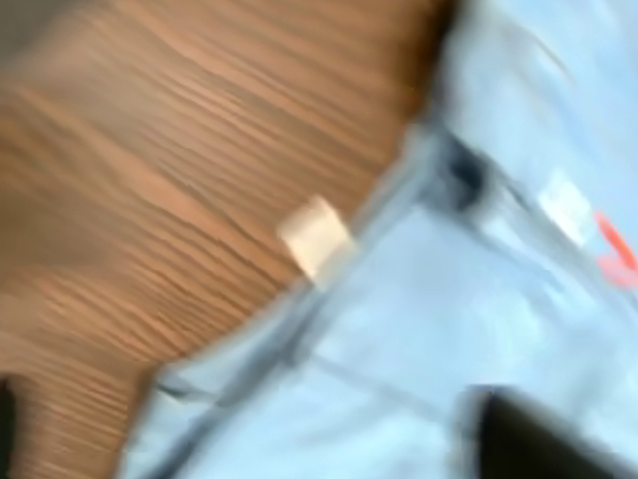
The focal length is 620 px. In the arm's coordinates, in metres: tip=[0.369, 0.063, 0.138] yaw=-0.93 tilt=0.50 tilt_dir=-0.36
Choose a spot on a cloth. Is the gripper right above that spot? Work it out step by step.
Cloth: at (562, 278)
Where the gripper would land: (81, 207)
Gap right in the picture ~ 0.261 m
Gap up in the picture ~ -0.063 m
Picture right, in the arm's axes = (cos(yaw), sin(yaw)) = (cos(-0.93), sin(-0.93)) = (0.598, -0.802)
Picture up, in the arm's axes = (-sin(yaw), cos(yaw)) = (0.802, 0.598)
Move = gap right * picture right + gap up * picture up = 0.261 * (0.598, -0.802) + (-0.063) * (0.802, 0.598) = (0.106, -0.247) m
New position = tip + move = (0.369, 0.063) + (0.106, -0.247) = (0.475, -0.184) m
Length of the move = sqrt(0.106**2 + (-0.247)**2) = 0.269 m
Lined up (within 0.02 m)? 0.269 >= 0.02, so no
